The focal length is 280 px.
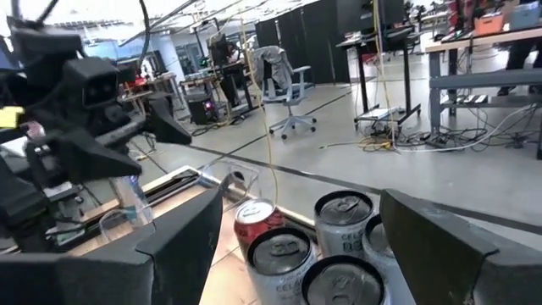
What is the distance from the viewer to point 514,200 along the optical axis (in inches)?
65.05

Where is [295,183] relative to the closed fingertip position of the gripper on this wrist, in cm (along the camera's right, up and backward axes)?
(17.8, -24.6, -240.9)

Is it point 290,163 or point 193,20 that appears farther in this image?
point 193,20

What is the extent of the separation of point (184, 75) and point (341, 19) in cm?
353.7

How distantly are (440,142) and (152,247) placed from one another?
115.17 inches

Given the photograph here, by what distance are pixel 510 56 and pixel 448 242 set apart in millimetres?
3177

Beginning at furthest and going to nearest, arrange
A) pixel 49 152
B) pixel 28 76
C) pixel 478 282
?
pixel 28 76, pixel 49 152, pixel 478 282

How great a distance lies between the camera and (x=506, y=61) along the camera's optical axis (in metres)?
2.482

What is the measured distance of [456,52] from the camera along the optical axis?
2.779m

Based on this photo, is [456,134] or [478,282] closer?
[478,282]

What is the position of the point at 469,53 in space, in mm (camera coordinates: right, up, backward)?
(1900, 979, -2658)

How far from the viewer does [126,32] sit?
5.177 metres

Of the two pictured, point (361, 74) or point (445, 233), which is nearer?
point (445, 233)

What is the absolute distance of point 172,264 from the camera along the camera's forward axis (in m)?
0.066

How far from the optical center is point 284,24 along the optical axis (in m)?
5.511

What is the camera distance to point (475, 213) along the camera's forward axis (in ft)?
5.334

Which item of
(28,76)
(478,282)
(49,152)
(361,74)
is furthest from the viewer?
(361,74)

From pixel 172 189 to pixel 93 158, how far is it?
1.609 ft

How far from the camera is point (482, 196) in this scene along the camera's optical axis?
69.03 inches

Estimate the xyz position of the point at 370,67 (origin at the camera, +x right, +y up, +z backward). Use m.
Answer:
(1.391, 1.260, -3.983)

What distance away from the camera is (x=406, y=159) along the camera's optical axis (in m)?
2.433

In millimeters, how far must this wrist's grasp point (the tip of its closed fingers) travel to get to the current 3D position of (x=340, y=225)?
140

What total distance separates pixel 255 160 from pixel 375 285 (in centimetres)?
306.2

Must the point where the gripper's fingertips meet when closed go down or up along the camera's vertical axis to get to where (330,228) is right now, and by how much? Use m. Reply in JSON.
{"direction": "down", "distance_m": 0.045}

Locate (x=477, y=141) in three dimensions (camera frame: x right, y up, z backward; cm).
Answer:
(175.6, 10.8, -236.6)

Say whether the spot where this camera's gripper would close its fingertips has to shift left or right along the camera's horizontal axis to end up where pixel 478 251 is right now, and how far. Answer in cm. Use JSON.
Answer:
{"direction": "right", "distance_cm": 3.5}

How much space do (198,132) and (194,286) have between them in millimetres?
5112
